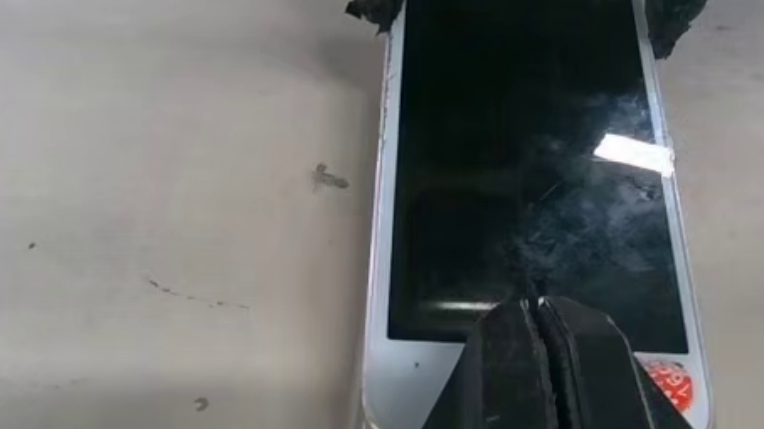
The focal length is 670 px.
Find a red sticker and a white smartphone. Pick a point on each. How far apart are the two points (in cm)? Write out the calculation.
Red sticker: at (680, 379), depth ≈ 10.9 cm
White smartphone: at (527, 169), depth ≈ 12.4 cm
Offset in the image plane ≈ 4.5 cm
Depth offset = 12.4 - 10.9 = 1.5 cm
Straight-line distance = √(offset in the image plane² + depth offset²) = √(4.5² + 1.5²) = 4.7 cm
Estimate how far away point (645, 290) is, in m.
0.116
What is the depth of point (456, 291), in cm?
11.0
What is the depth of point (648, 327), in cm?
11.3
